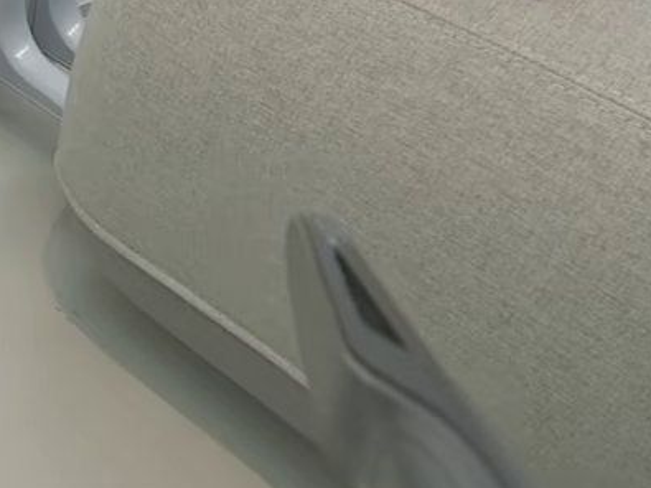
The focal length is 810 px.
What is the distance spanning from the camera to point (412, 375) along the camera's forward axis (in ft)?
0.296

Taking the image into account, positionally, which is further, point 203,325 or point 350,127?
point 203,325

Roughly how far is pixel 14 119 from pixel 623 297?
1.763 ft

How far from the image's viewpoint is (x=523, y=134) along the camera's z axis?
1.195 ft

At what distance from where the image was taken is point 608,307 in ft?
1.197

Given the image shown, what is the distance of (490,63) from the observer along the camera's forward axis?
36.9 centimetres

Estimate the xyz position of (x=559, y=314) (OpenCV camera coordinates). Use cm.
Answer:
(9.3, 2.8, 37.3)

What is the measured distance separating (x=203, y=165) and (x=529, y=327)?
0.558 ft

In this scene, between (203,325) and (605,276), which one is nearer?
(605,276)

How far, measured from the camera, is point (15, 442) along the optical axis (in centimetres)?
47.3

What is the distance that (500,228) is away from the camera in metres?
0.372

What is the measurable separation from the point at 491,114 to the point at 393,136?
1.62 inches

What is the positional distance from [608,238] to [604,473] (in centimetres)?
10.5

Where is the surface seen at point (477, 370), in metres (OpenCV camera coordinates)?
(0.065, 0.056, 0.400)

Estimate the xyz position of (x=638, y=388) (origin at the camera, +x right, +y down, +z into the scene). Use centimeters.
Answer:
(12.1, 5.7, 37.0)

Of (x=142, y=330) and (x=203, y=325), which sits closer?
(x=203, y=325)

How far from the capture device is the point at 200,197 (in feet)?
1.424

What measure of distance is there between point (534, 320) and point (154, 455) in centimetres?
25.0

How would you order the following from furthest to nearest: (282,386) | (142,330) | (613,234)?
(142,330) → (282,386) → (613,234)

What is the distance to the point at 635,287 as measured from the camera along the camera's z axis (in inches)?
14.17

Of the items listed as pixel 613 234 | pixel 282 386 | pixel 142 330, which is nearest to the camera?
pixel 613 234

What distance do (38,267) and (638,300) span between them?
1.306ft

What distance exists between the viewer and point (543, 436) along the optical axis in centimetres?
39.6
